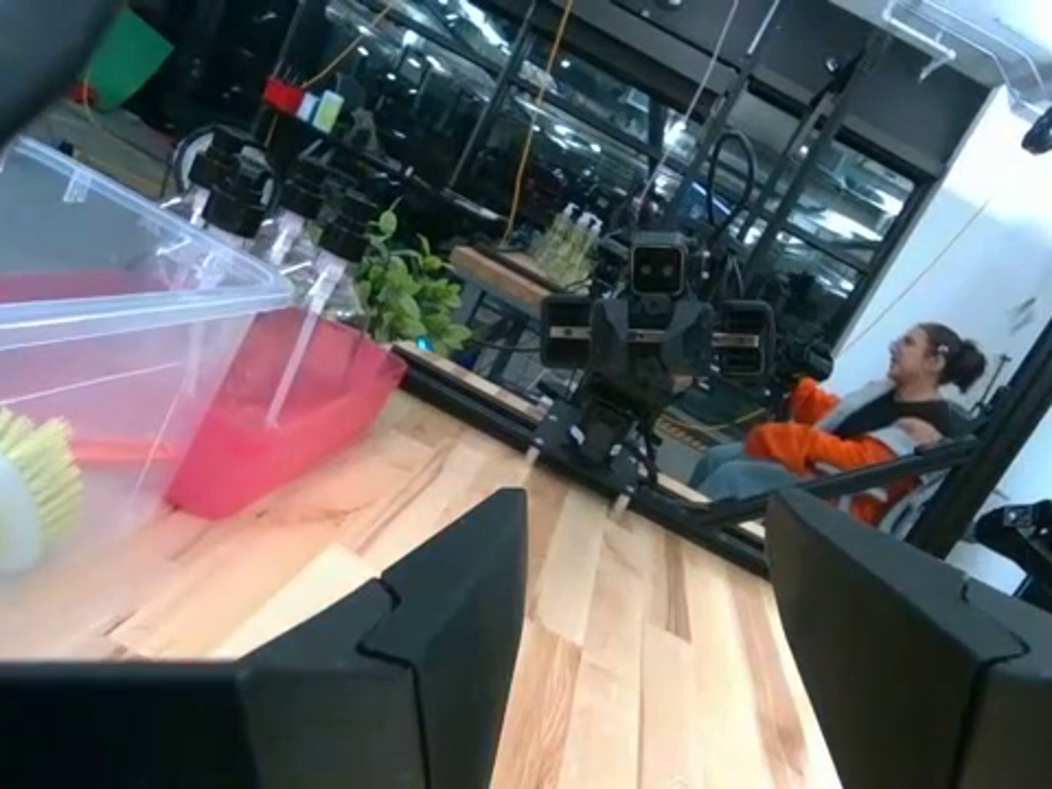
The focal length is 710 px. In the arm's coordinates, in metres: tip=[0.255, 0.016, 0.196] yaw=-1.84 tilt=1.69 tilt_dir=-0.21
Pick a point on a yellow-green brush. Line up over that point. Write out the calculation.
Yellow-green brush: pixel (5, 470)
Spot straight below the gripper: below the image
Offset right in the image ≈ -0.190 m
Offset up in the image ≈ 0.147 m
Image right, in the arm's axes = (cos(yaw), sin(yaw)) = (cos(-1.84), sin(-1.84)) = (-0.266, -0.964)
Image up, in the arm's axes = (-sin(yaw), cos(yaw)) = (0.964, -0.266)
Move = offset right · image right + offset up · image up = -0.190 · (-0.266, -0.964) + 0.147 · (0.964, -0.266) = (0.192, 0.144) m
Target = tip + move = (0.255, 0.016) + (0.192, 0.144) = (0.447, 0.160) m
Distance to move = √(0.192² + 0.144²) = 0.240 m
Lined up before moving (within 0.02 m)? 0.240 ≥ 0.02, so no
